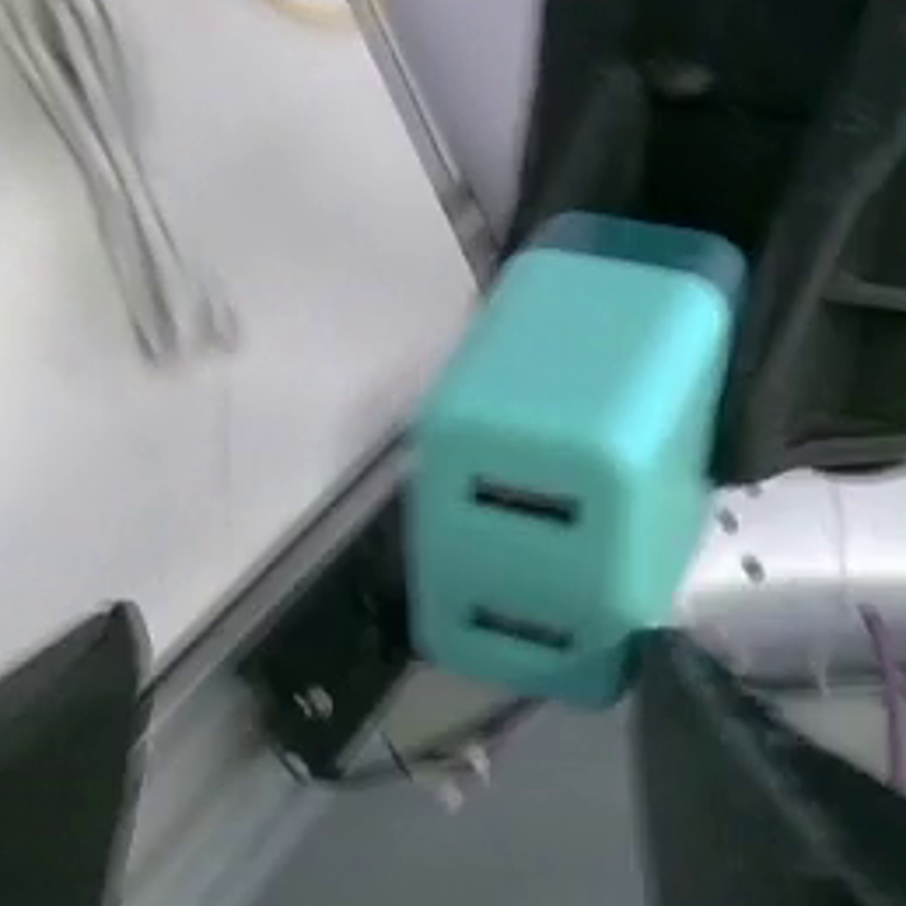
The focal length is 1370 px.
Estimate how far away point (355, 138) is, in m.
0.726
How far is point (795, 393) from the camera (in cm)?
18.1
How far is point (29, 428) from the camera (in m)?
0.521
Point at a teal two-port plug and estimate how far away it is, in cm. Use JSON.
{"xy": [561, 442], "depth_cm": 13.4}
